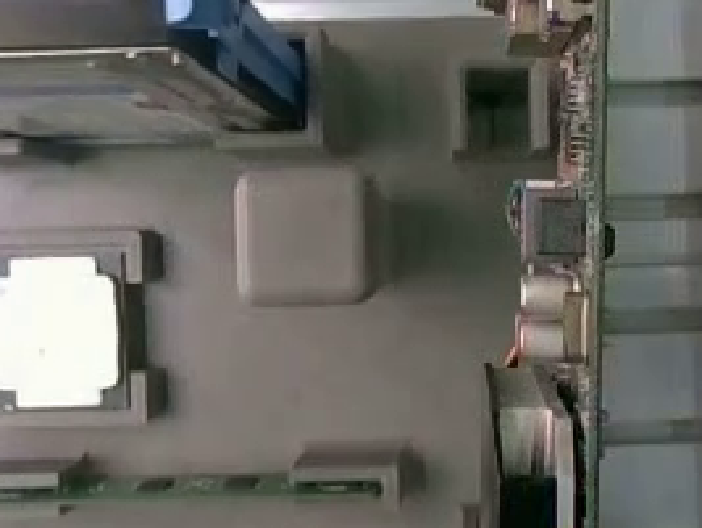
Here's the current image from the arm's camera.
What distance separates the tray at (209, 395) from the camera?
370 mm
Which is nearer to us in this shot, the spot at (243, 319) or the spot at (351, 185)?
The spot at (351, 185)
the depth at the spot at (645, 35)?
353 mm
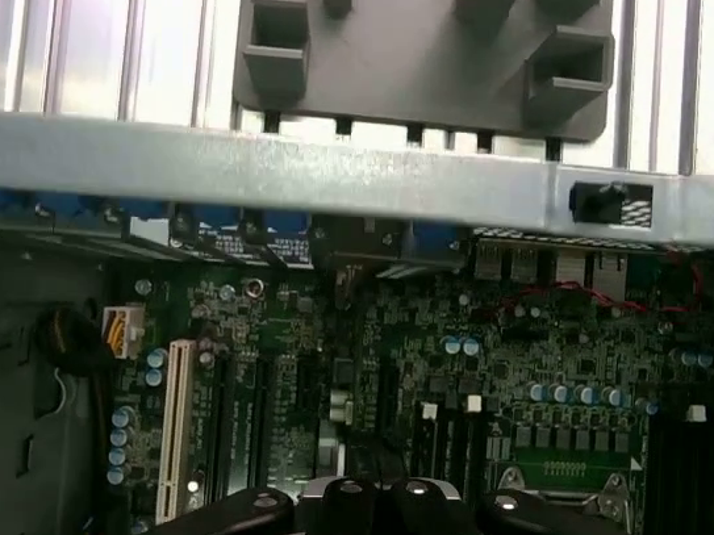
What distance separates the spot at (470, 459) from the camera?
259 mm
Which is nearer to us in this shot, the motherboard at (522, 359) or the spot at (393, 224)?
The spot at (393, 224)
the depth at the spot at (90, 13)?
283 mm
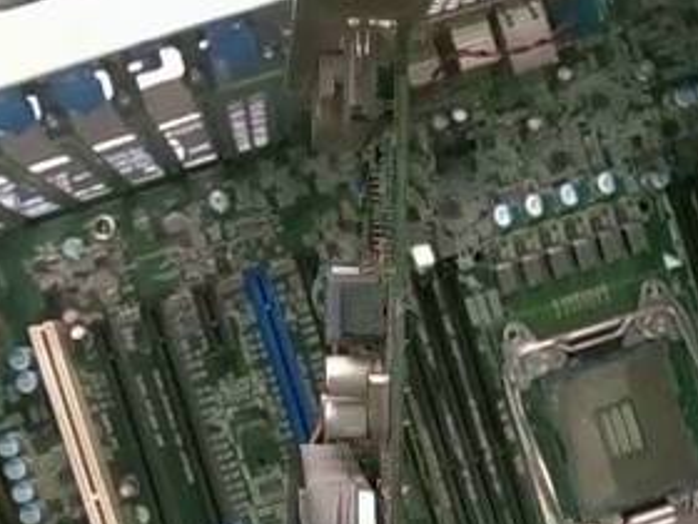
What distance separates the processor socket at (639, 427) from the camera?
378 mm
Which is nearer to us in this shot, the spot at (522, 432) or the spot at (21, 46)?
The spot at (21, 46)
the depth at the spot at (479, 363)?
376 mm
